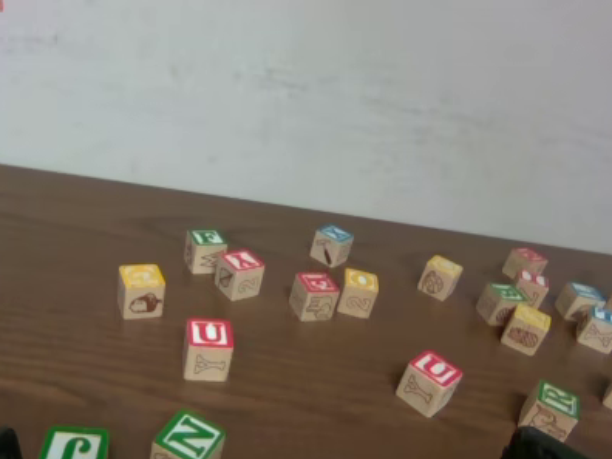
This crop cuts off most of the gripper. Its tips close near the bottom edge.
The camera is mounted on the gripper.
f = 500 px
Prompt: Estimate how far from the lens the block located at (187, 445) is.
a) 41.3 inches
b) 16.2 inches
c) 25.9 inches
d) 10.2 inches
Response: d

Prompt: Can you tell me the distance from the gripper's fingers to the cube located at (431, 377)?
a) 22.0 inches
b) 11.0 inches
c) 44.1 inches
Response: b

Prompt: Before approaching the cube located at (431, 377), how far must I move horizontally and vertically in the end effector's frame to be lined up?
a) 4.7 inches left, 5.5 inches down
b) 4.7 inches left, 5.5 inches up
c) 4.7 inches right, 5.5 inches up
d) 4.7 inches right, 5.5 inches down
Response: d

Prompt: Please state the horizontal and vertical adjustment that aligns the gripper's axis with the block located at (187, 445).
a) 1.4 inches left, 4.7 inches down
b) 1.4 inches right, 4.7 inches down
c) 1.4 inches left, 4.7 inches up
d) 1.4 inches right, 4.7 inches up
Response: a

